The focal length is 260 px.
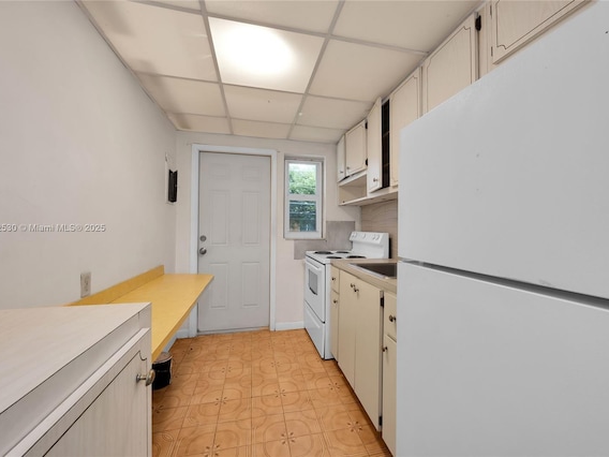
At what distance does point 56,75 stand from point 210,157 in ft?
5.90

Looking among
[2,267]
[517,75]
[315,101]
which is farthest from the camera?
[315,101]

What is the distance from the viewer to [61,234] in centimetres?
114

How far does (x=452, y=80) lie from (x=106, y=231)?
2.02 m

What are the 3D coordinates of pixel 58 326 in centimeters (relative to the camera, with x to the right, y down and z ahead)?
(-53, 21, 57)

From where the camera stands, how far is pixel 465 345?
0.59 m

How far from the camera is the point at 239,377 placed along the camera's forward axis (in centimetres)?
205

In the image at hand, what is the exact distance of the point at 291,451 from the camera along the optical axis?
137cm

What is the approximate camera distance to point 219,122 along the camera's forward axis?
254 cm

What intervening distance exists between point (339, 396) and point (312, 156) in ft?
7.89

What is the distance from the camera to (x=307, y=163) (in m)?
3.12

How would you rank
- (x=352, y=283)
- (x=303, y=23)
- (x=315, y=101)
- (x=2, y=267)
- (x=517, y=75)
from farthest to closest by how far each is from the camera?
(x=315, y=101) > (x=352, y=283) > (x=303, y=23) > (x=2, y=267) > (x=517, y=75)

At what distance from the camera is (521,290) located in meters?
0.48

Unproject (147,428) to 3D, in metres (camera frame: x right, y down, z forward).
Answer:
(-0.46, 0.59, 0.76)

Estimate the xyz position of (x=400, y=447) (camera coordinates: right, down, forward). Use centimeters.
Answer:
(31, 71, 82)

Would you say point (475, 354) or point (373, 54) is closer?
point (475, 354)

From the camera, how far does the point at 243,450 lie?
4.52 feet

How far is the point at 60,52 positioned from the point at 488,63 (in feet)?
6.08

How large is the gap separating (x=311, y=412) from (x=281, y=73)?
2.23 metres

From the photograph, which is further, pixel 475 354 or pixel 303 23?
pixel 303 23

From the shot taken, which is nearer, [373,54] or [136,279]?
[373,54]

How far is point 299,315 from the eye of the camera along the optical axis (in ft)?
9.91

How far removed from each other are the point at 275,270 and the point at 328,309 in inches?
36.3
